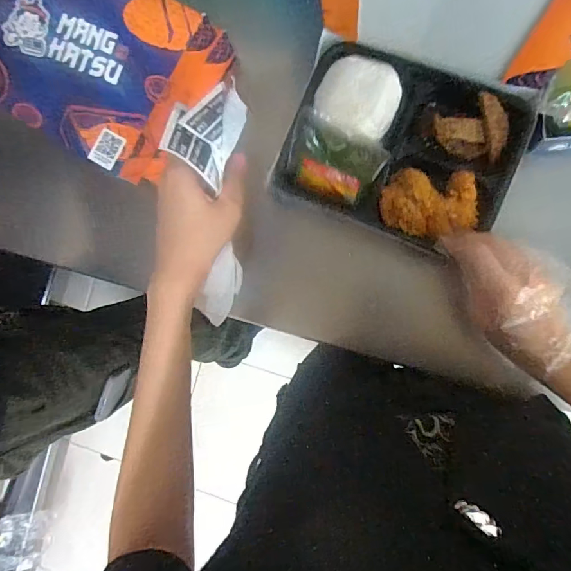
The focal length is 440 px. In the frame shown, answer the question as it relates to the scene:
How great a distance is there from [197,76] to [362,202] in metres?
0.213

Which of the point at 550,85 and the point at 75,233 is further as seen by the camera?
the point at 75,233

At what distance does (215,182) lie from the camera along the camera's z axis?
12.66 inches

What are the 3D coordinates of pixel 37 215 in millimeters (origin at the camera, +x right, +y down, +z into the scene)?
(-328, -93, 583)

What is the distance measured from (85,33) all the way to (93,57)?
0.88 inches

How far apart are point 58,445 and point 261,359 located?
24.08 inches

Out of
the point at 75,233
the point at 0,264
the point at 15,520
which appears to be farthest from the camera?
the point at 15,520

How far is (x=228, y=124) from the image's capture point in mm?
315

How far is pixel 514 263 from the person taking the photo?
0.361 metres

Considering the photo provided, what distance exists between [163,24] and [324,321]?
44.1 cm

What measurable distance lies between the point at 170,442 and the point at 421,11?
1.546 feet

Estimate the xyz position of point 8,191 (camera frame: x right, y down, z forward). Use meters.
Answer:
(-0.347, -0.118, 0.552)

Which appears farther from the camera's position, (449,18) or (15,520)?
(15,520)

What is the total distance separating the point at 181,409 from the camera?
334 millimetres

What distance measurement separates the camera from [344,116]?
43.0cm

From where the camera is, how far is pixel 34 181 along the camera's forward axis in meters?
0.568

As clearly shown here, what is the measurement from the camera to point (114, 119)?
422 mm

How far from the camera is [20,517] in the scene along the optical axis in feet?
3.761

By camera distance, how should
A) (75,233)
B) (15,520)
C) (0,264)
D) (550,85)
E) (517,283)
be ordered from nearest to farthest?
(517,283) → (550,85) → (0,264) → (75,233) → (15,520)

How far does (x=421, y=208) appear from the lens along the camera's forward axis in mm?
429

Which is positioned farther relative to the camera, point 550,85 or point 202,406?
point 202,406

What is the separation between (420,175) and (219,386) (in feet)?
3.452

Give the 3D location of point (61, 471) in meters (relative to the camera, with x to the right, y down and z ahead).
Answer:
(-0.629, 0.521, 1.237)
